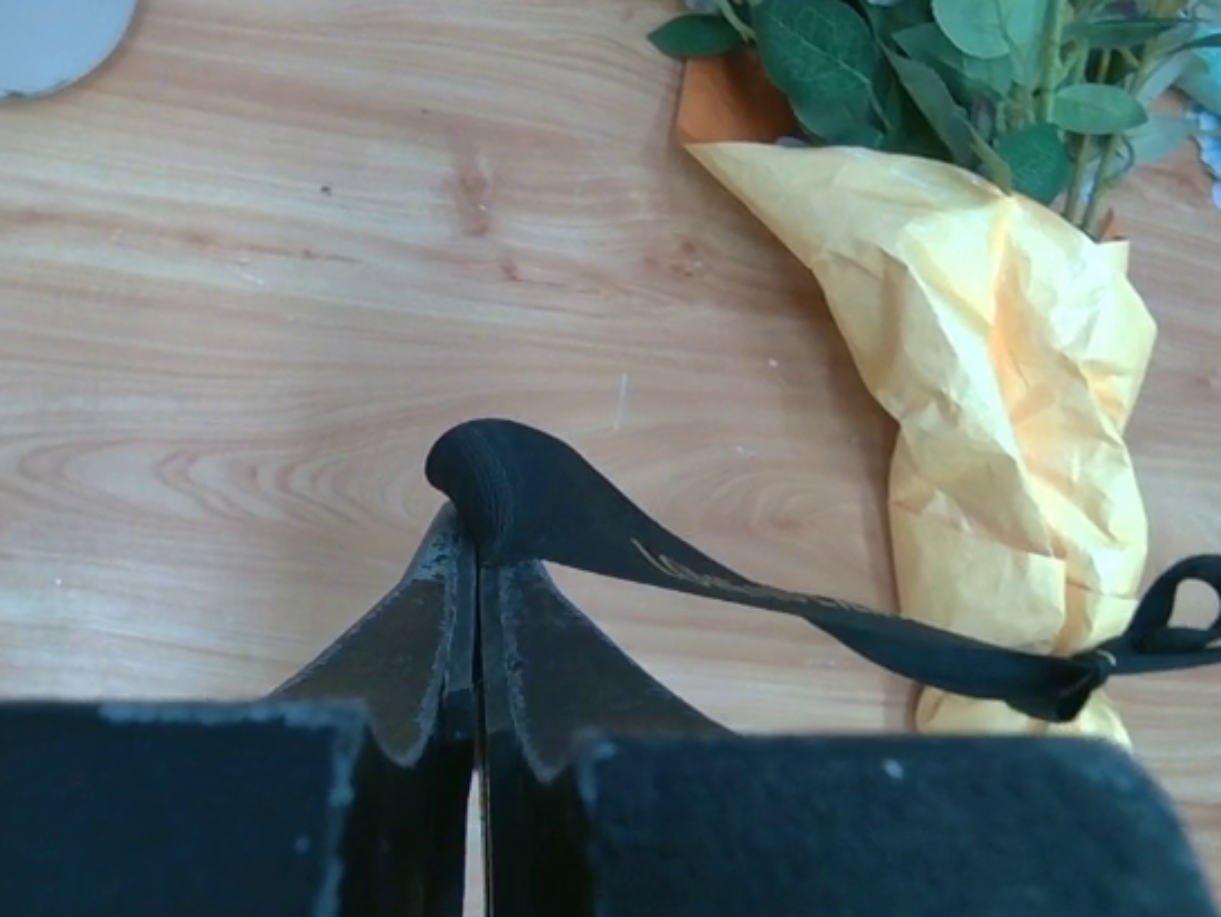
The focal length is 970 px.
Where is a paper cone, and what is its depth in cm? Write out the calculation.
Location: (989, 307)
Edges: (888, 156), (1108, 635)
Size in pixels = sqrt((1108 - 888)**2 + (635 - 156)**2) = 527 px
True size ~ 18.8 cm
Depth = focal length * true size / size in pixels = 970 * 18.8 / 527 = 34.6 cm
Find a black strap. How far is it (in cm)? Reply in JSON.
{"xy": [540, 508], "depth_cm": 13.3}
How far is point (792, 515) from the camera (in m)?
0.386
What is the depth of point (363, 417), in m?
0.345
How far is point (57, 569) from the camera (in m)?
0.309
